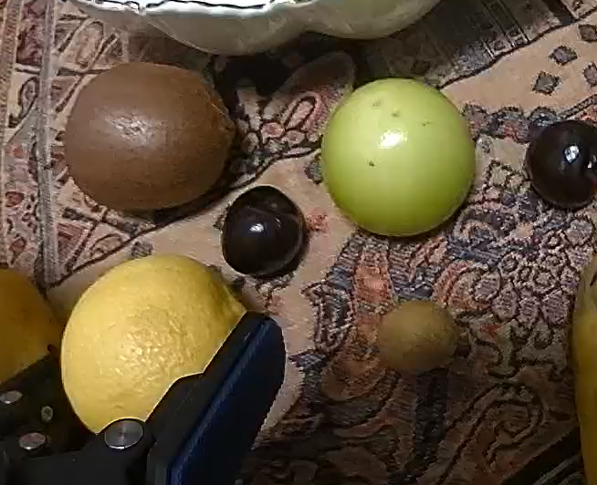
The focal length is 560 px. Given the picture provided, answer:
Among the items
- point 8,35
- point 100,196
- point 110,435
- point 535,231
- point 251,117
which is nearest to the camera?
point 110,435

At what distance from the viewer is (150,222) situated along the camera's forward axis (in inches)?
8.47

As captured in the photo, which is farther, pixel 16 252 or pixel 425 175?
pixel 16 252

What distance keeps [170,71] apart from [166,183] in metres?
0.04

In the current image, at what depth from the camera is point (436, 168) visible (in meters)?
0.15

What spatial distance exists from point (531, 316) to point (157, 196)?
129 millimetres

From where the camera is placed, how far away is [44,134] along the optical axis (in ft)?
0.82

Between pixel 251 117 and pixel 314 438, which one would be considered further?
pixel 251 117

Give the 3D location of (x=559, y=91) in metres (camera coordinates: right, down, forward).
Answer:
(0.096, -0.056, 0.188)

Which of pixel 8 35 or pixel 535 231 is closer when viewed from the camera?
pixel 535 231

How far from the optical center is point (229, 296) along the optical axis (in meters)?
0.16

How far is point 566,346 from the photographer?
156 mm

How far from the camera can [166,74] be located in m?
0.19

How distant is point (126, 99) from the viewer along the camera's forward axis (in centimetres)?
18.3

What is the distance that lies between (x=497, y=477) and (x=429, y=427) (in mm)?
25

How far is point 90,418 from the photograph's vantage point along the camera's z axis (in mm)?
149

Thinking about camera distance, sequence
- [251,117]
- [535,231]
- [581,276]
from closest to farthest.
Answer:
[581,276]
[535,231]
[251,117]

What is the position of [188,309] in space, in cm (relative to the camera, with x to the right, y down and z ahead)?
(-2.9, 1.8, 14.5)

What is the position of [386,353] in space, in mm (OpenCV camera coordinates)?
(24, 32, 159)

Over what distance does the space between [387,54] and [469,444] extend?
0.493 ft

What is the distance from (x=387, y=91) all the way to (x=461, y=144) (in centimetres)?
2.7

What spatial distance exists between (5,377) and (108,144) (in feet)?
0.28

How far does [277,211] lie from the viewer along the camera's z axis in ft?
0.59
